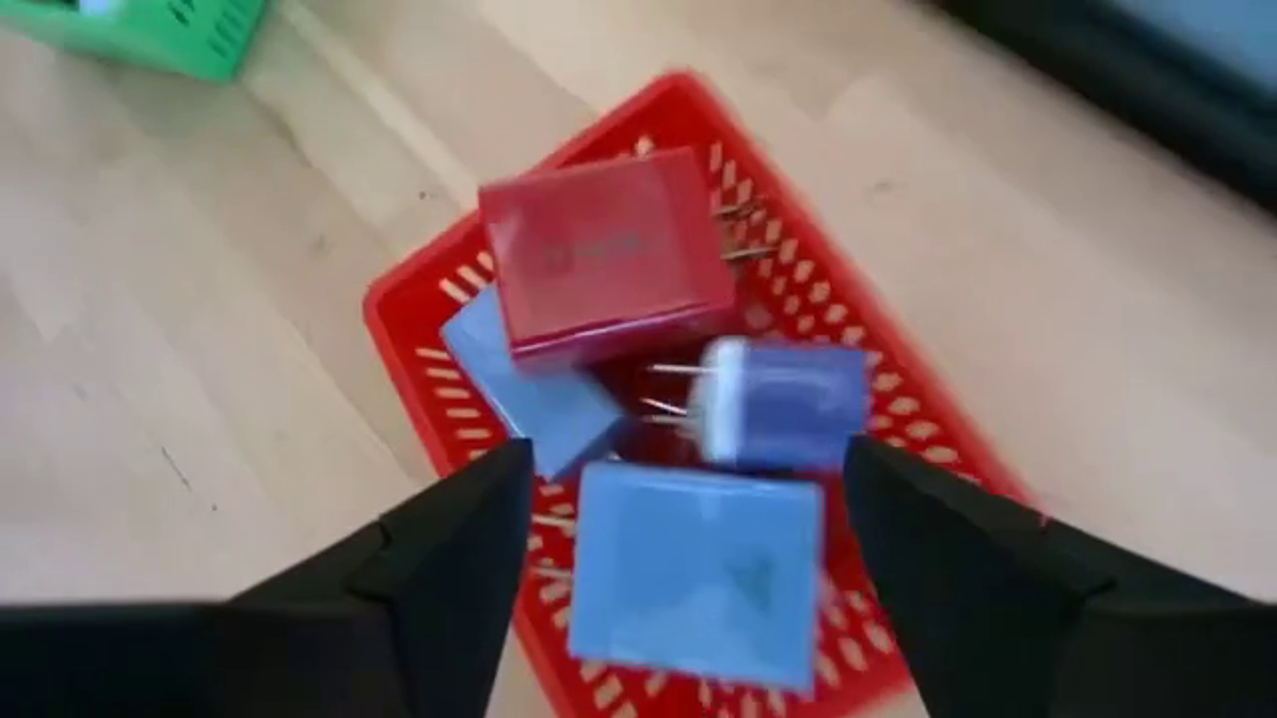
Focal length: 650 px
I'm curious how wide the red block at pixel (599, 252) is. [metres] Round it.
roughly 0.05 metres
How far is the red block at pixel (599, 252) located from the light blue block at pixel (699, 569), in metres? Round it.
roughly 0.08 metres
